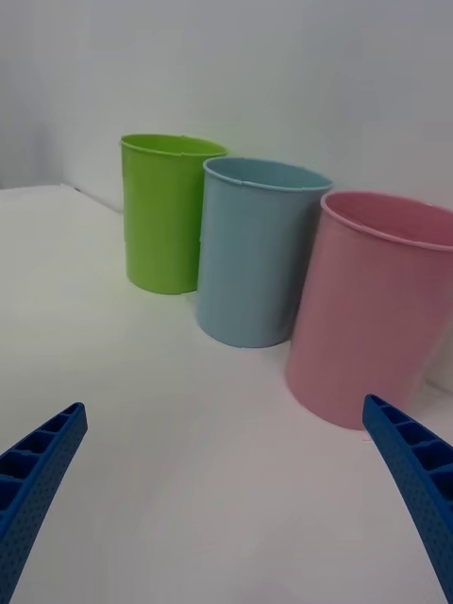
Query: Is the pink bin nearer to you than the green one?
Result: Yes, it is nearer.
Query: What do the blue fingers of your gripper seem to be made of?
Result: They seem to be made of a plastic or rubbery material.
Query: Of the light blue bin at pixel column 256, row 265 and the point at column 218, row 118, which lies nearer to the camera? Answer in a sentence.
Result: Pretty sure it's the light blue bin at pixel column 256, row 265.
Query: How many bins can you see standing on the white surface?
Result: I can see three bins.
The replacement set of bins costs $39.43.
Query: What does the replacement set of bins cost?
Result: The replacement set of bins costs $39.43.
